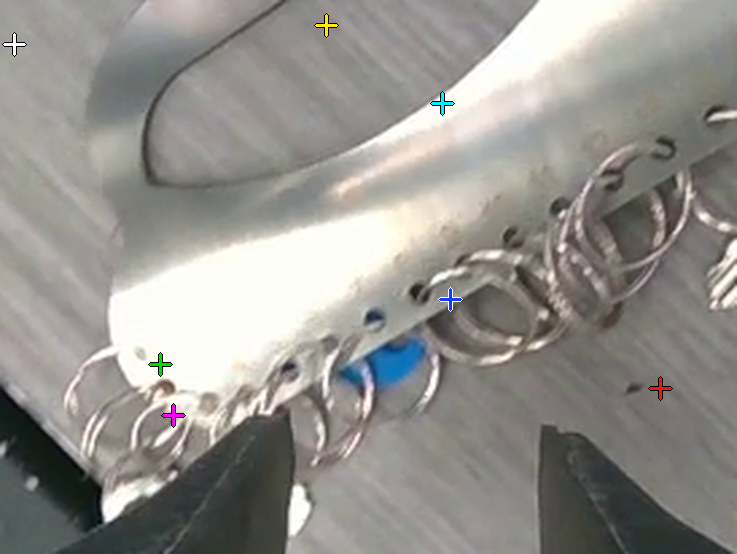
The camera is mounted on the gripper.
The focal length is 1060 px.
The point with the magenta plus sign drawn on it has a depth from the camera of 219 millimetres.
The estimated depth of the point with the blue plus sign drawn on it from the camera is 200 millimetres.
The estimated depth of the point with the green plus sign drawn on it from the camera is 215 millimetres.
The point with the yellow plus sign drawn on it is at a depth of 198 millimetres.
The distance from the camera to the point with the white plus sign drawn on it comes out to 215 millimetres.
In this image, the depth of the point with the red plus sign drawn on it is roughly 192 millimetres.
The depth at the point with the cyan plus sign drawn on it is 194 millimetres.
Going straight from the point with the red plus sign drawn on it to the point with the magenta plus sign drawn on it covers 98 millimetres.
